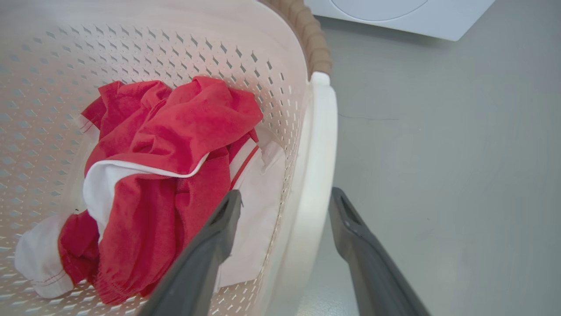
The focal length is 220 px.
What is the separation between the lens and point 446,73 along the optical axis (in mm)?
239

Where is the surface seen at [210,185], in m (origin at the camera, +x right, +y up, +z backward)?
(-0.053, -0.021, -0.166)

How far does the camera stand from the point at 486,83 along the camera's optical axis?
0.232 metres

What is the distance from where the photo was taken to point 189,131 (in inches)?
5.92

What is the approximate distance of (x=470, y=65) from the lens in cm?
23.7

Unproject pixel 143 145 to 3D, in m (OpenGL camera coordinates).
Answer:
(-0.099, 0.009, -0.157)

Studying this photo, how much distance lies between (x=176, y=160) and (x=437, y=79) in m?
0.276

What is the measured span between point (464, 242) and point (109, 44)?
372 mm

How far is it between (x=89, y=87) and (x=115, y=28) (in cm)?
9.4

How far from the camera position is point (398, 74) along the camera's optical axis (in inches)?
9.70

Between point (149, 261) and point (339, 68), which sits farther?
point (339, 68)

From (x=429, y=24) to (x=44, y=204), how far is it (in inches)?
16.50

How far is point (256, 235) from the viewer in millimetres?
203

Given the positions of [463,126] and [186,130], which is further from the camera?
[463,126]

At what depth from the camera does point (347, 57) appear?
0.841 feet

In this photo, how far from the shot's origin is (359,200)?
228mm

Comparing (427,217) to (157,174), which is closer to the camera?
(157,174)

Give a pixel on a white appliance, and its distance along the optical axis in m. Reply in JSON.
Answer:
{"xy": [395, 13], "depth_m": 0.201}
